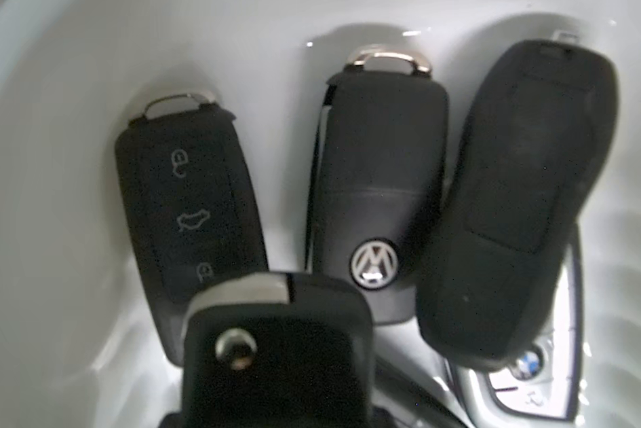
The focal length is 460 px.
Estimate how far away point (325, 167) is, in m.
0.116
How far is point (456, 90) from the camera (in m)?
0.126
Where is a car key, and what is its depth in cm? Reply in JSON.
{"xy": [182, 170], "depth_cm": 11.2}
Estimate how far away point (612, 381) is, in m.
0.136
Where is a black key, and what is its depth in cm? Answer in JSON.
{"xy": [540, 124], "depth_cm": 10.9}
